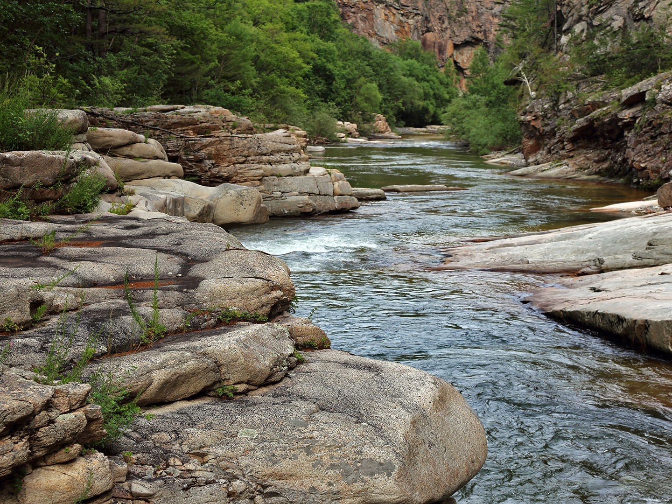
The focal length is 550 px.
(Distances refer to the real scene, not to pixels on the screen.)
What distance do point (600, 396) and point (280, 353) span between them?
134 inches

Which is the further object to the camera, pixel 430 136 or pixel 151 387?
pixel 430 136

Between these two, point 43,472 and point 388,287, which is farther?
point 388,287

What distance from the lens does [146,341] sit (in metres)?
4.01

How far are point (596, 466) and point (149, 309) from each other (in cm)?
373

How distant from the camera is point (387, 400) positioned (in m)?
3.86

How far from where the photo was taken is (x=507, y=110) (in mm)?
43297

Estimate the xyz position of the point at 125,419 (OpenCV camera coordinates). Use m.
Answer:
(-1.20, 0.95, 3.11)

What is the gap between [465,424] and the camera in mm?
4109

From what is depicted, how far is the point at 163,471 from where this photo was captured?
2.84 metres

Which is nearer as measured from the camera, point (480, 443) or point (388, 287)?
point (480, 443)

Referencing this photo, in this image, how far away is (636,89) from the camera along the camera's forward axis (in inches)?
1005

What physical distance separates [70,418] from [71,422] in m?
0.02

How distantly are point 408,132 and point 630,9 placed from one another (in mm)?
41097

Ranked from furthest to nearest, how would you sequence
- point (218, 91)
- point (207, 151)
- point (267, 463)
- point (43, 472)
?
point (218, 91), point (207, 151), point (267, 463), point (43, 472)

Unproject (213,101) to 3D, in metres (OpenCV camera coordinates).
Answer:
(-7.08, -8.72, 31.58)

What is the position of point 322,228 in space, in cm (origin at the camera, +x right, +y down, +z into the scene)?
(-40, -67, 1580)

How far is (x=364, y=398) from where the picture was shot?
12.7ft

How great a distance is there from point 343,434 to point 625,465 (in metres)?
2.44

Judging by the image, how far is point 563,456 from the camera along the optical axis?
4.42 m

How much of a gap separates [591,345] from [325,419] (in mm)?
4784

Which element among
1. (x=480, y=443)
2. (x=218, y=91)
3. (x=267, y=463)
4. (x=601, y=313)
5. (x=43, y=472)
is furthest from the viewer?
(x=218, y=91)

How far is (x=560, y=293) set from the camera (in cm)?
897
